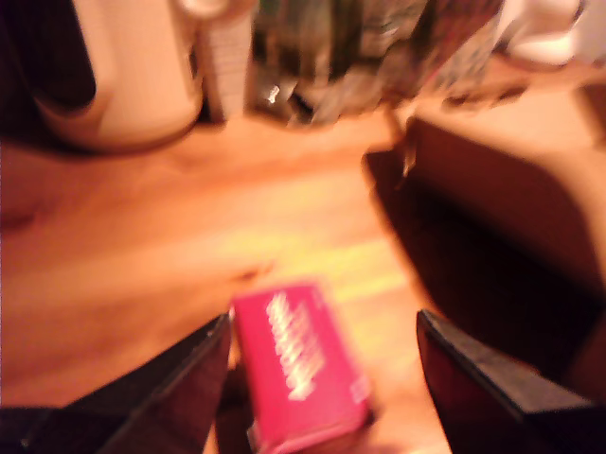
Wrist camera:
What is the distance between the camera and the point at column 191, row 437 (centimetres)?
9.8cm.
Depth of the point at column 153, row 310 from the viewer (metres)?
0.212m.
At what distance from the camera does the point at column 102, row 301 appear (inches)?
8.6in.
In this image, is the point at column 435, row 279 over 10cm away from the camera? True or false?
True.
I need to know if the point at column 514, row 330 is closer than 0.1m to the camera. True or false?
False.
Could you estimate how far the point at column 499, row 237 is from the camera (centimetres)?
24.6cm.
